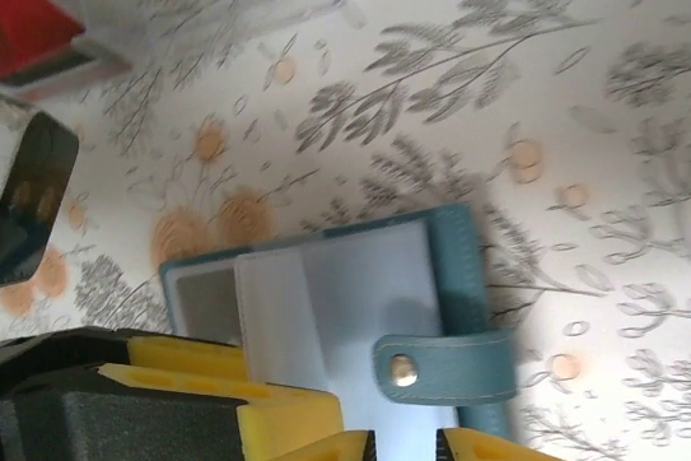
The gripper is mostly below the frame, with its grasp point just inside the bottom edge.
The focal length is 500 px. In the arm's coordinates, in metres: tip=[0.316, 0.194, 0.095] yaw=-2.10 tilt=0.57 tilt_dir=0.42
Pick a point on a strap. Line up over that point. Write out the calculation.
Strap: at (442, 371)
Where the gripper would land: (494, 364)
Gap right in the image: about -0.015 m
Gap up in the image: about -0.003 m
Image right, in the arm's axes = (cos(yaw), sin(yaw)) = (cos(-2.10), sin(-2.10)) = (-0.505, -0.863)
Image up, in the arm's axes = (-sin(yaw), cos(yaw)) = (0.863, -0.505)
Move = gap right * image right + gap up * image up = -0.015 * (-0.505, -0.863) + (-0.003) * (0.863, -0.505) = (0.005, 0.014) m
Goal = tip + move = (0.316, 0.194) + (0.005, 0.014) = (0.321, 0.208) m
Distance to move = sqrt(0.005^2 + 0.014^2) = 0.015 m
Lined up to begin with (within 0.02 m)? 0.015 < 0.02, so yes
